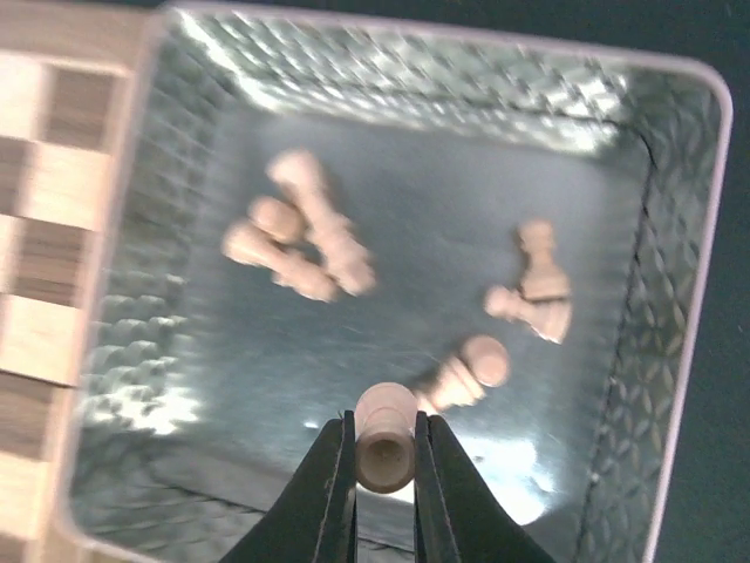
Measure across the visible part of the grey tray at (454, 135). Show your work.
True size ≈ 17.3 cm
Edges: (109, 266), (691, 345)
Size in pixels = √((691 − 109)² + (345 − 266)²) = 587 px
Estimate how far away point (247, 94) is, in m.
0.185
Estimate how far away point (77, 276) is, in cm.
16.8
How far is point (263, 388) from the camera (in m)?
0.180
